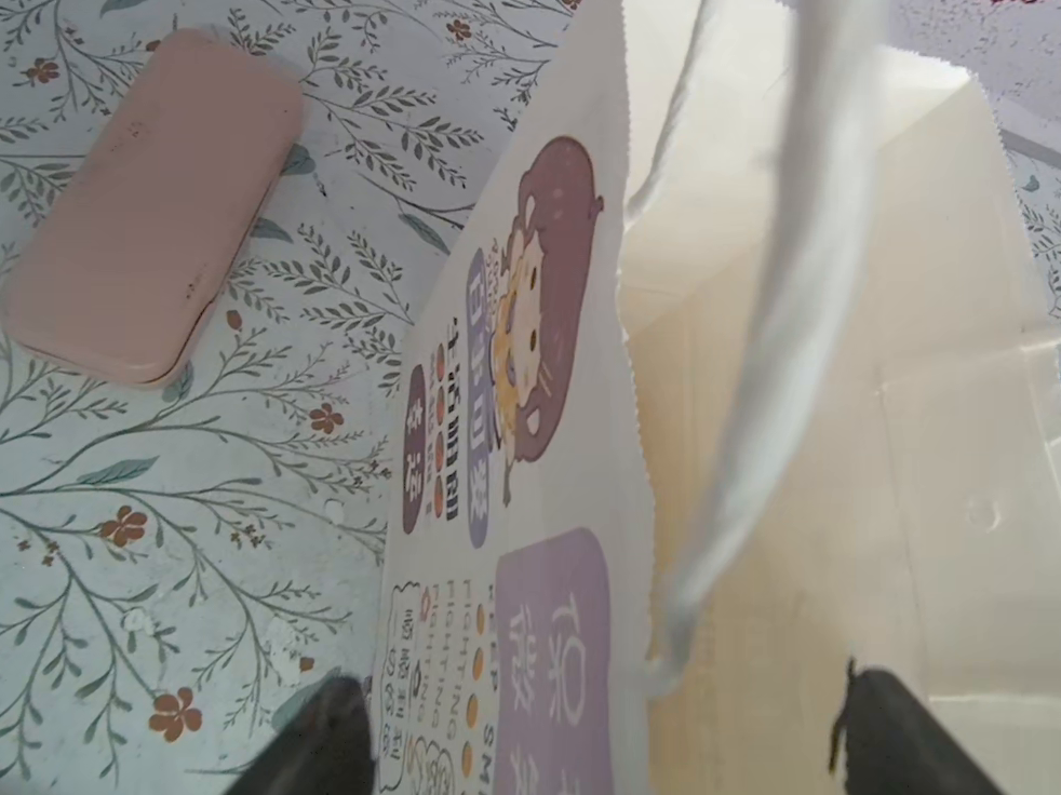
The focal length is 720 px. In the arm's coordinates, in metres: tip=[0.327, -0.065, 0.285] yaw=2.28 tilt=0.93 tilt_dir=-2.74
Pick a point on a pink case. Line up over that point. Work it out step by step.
Pink case: pixel (112, 286)
Going straight down, the gripper lands at: (539, 703)
Offset right in the picture ≈ -0.128 m
Offset up in the picture ≈ 0.141 m
Picture right, in the arm's axes = (cos(yaw), sin(yaw)) = (cos(2.28), sin(2.28)) = (-0.651, 0.759)
Picture up, in the arm's axes = (-sin(yaw), cos(yaw)) = (-0.759, -0.651)
Move = offset right × picture right + offset up × picture up = -0.128 × (-0.651, 0.759) + 0.141 × (-0.759, -0.651) = (-0.024, -0.189) m
New position = tip + move = (0.327, -0.065) + (-0.024, -0.189) = (0.303, -0.254) m
Length of the move = √((-0.024)² + (-0.189)²) = 0.191 m
Lined up before the move (within 0.02 m)? 0.191 ≥ 0.02, so no
